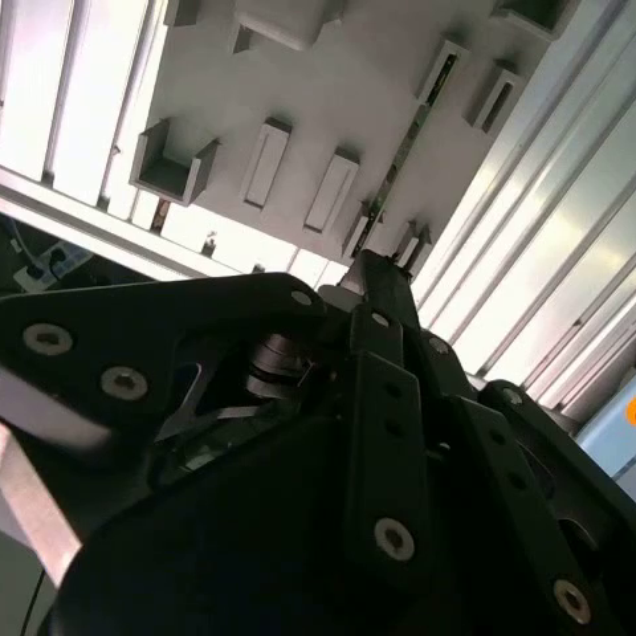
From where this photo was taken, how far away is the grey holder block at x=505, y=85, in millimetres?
299 millimeters

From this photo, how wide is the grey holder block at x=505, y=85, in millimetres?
19 millimeters

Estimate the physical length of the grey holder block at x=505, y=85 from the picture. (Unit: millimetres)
35 millimeters

